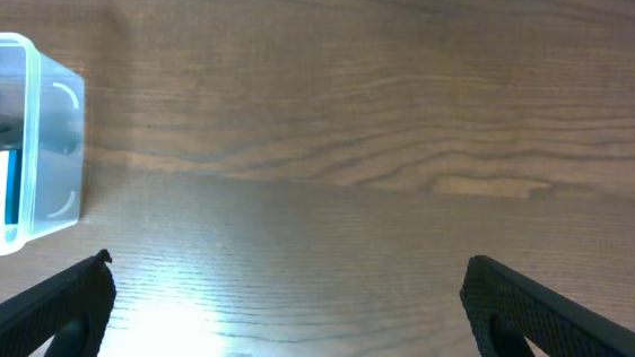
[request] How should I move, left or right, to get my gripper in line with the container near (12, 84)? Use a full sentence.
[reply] In the photo, the container near (12, 84) is found to the left of the gripper.
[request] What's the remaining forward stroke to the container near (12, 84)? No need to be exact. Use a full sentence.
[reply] Looking down the gripper's axis, the fingertips are behind the container near (12, 84) by 32 centimetres.
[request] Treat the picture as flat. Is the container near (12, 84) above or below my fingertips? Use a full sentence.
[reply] The container near (12, 84) appears above the fingertips in the picture.
